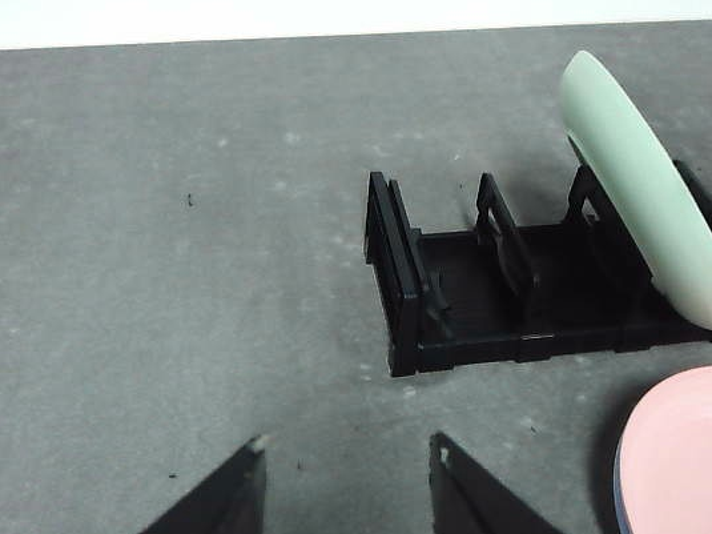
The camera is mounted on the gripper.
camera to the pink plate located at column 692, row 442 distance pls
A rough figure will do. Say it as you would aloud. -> thirty-seven centimetres
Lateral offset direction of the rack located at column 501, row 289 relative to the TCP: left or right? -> right
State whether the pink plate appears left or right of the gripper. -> right
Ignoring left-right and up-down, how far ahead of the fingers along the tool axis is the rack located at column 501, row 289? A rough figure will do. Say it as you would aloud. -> thirty-one centimetres
